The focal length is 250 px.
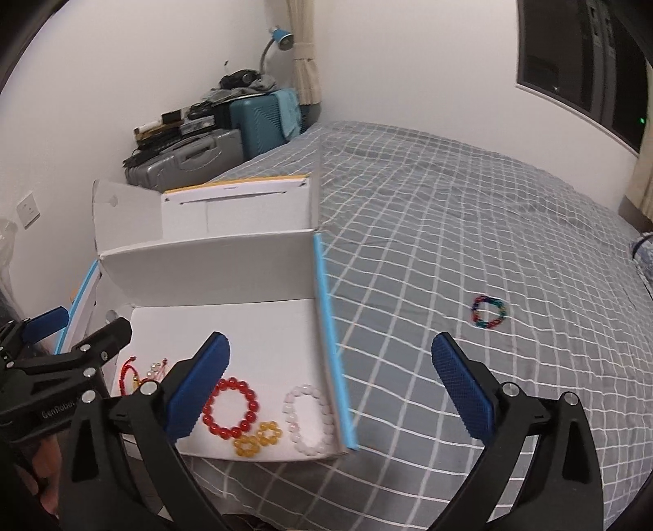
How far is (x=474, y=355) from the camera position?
0.29 m

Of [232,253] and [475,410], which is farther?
[232,253]

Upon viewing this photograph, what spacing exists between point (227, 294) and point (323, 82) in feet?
4.04

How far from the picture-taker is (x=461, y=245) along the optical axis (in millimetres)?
496

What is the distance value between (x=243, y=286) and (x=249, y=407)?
0.16 meters

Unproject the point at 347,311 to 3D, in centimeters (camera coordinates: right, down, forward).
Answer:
(2.0, 6.4, 35.2)

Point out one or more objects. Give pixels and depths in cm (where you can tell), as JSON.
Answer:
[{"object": "open white cardboard box", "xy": [212, 261], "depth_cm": 29.6}, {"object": "red bead bracelet", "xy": [230, 408]}, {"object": "blue lamp", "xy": [282, 39]}, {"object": "yellow bead bracelet", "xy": [262, 438]}, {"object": "pale pink bead bracelet", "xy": [308, 420]}, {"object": "bed", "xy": [469, 228], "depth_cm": 55.9}]

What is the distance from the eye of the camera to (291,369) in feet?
0.94

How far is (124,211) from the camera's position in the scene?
32.2 cm

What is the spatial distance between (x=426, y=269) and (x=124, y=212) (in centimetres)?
55.1

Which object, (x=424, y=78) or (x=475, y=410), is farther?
(x=424, y=78)

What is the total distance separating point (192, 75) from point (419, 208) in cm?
107.4

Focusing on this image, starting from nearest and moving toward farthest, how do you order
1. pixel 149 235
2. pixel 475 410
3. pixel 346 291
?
pixel 475 410 → pixel 346 291 → pixel 149 235

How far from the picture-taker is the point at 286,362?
29.2 cm

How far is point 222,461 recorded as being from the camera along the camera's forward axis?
0.20 metres

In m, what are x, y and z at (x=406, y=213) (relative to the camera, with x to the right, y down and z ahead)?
(0.179, -0.130, 0.595)

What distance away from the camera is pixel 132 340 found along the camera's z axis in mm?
288

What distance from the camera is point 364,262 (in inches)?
17.25
